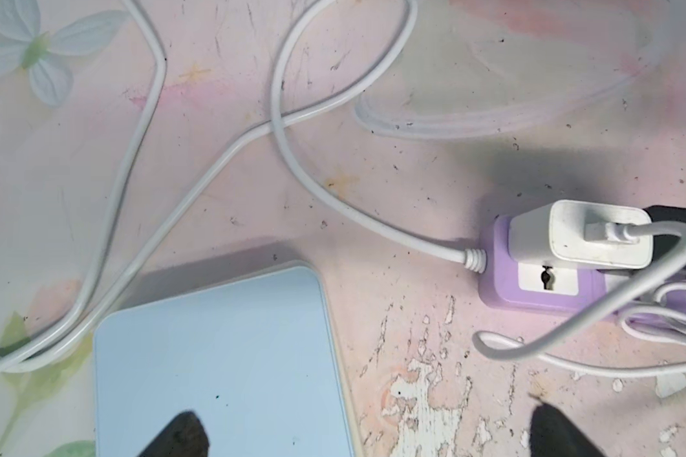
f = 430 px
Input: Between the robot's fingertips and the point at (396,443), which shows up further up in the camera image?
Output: the robot's fingertips
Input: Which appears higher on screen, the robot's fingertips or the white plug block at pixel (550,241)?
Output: the white plug block at pixel (550,241)
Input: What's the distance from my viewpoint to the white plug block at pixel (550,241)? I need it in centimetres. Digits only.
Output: 19.6
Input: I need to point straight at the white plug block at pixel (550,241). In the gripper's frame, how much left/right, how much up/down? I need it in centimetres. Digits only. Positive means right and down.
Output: [+8.3, +2.8]
